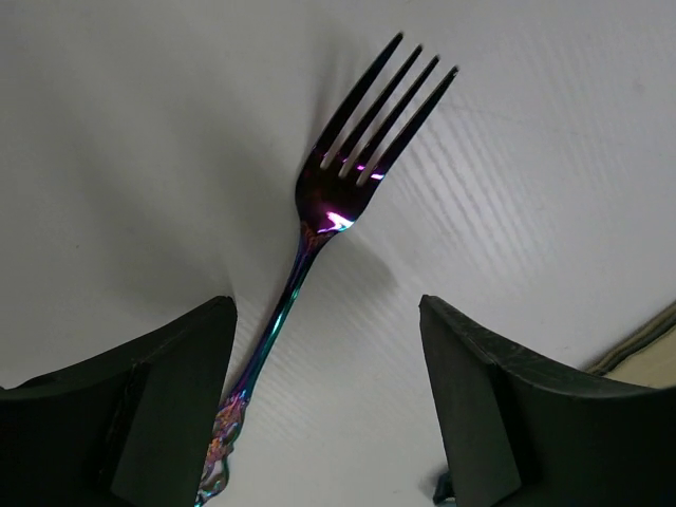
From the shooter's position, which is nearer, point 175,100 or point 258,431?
point 175,100

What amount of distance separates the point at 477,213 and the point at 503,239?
1.7 centimetres

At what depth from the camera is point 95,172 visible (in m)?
0.127

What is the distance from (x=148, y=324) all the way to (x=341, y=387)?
8.1 centimetres

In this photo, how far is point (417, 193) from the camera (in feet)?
0.495

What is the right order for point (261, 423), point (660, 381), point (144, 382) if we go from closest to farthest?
point (144, 382), point (261, 423), point (660, 381)

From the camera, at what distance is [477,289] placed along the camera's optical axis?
17.2 centimetres

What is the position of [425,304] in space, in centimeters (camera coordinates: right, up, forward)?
(2.8, -1.5, 13.9)

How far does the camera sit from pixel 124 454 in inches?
2.94

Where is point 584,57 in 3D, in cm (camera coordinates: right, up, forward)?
(8.6, 7.1, 14.5)

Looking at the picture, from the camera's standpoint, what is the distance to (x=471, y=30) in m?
0.134

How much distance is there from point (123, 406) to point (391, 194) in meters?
0.106

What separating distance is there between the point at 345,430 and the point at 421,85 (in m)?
0.146

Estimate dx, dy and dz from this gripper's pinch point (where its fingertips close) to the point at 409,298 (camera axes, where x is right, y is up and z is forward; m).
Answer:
(0.033, 0.001, 0.017)

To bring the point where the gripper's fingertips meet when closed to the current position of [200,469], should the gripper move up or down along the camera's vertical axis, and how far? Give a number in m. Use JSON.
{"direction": "down", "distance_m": 0.043}

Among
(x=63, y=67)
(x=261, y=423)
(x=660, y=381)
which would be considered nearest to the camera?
(x=63, y=67)

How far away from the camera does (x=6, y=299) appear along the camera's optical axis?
5.34 inches

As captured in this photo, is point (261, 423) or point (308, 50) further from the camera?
point (261, 423)

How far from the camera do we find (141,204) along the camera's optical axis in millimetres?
133

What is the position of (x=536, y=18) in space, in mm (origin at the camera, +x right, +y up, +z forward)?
(65, 80, 136)

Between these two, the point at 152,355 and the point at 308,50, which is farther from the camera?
the point at 308,50

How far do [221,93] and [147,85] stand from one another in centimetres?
2.1

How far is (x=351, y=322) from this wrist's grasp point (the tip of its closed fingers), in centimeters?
2.1

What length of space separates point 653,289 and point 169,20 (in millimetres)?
225

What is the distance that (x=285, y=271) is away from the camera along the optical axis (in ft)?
0.496

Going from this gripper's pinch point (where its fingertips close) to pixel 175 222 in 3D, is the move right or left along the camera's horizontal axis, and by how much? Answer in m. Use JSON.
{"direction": "left", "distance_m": 0.049}

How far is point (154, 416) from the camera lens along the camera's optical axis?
8.7cm
